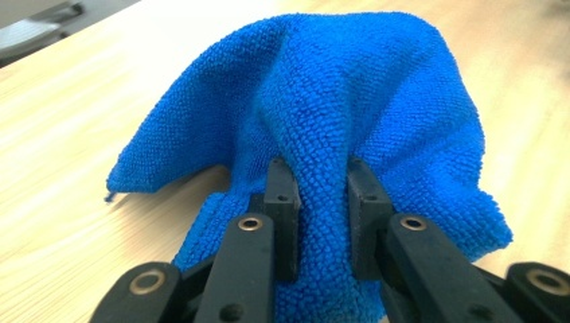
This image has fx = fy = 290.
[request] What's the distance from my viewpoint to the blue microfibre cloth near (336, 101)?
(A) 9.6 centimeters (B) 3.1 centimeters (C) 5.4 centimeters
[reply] (A)
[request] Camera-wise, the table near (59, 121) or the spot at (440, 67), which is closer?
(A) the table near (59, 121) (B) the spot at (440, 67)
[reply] (B)
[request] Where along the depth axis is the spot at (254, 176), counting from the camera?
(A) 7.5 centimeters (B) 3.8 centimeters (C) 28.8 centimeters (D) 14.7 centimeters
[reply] (D)
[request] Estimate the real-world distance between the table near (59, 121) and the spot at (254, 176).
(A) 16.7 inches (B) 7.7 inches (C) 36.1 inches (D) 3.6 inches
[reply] (B)
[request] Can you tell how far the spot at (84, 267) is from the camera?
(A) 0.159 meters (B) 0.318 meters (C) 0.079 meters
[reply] (A)
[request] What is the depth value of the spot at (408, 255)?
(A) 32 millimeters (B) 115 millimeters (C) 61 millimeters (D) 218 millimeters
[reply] (C)
